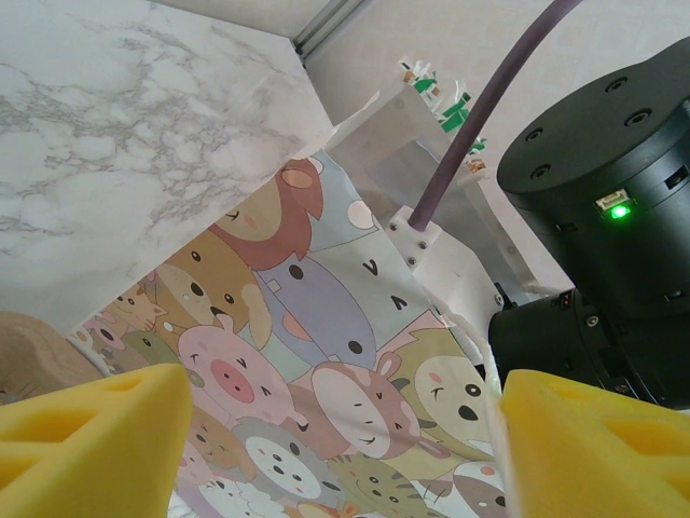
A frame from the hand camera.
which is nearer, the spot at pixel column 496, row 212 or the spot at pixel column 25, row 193 the spot at pixel column 25, row 193
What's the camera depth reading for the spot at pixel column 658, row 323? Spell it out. fourteen centimetres
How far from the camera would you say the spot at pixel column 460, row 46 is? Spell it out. sixty-three centimetres
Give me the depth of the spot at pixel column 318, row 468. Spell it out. twenty-one centimetres
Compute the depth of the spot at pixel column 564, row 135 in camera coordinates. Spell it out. thirteen centimetres
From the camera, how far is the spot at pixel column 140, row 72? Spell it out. forty-four centimetres
